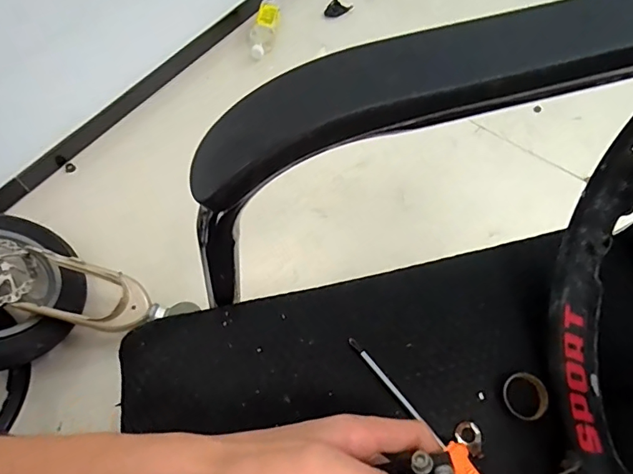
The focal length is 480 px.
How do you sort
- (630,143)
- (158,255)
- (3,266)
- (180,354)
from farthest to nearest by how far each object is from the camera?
(158,255)
(3,266)
(180,354)
(630,143)

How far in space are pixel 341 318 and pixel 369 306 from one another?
25 mm

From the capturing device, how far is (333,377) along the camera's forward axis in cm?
35.6

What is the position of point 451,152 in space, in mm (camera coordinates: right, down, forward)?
(285, -179, 1022)

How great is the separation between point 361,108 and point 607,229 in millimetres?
205

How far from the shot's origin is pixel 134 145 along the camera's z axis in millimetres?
1093

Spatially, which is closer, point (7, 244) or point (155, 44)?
point (7, 244)

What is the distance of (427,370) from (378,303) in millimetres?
63

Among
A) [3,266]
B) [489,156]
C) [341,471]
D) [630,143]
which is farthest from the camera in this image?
[489,156]

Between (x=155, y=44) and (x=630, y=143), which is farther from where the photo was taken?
(x=155, y=44)

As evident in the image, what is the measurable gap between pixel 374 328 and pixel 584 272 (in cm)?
15.3

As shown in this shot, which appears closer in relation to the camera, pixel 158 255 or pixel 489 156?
pixel 158 255

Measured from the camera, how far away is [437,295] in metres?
0.392

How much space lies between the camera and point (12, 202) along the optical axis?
0.976 meters

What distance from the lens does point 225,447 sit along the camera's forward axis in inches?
9.43

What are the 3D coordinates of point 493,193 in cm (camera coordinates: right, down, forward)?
(36.9, -9.2, 100.8)

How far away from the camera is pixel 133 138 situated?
3.589ft

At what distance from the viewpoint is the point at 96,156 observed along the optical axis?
3.522 ft

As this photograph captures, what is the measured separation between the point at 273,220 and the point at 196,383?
60.7cm

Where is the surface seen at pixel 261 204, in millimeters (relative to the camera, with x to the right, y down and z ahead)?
(-104, -61, 924)

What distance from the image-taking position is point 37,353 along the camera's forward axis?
0.773 metres

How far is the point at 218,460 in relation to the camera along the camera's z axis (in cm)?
23.2

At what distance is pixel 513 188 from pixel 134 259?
781 mm
